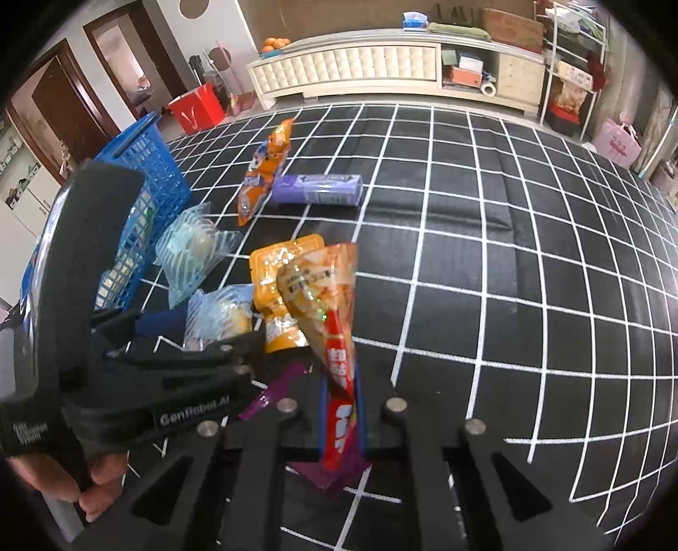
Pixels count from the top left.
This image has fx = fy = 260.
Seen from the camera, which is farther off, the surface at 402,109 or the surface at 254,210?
I think the surface at 402,109.

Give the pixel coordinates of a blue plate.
This photo doesn't show any blue plate.

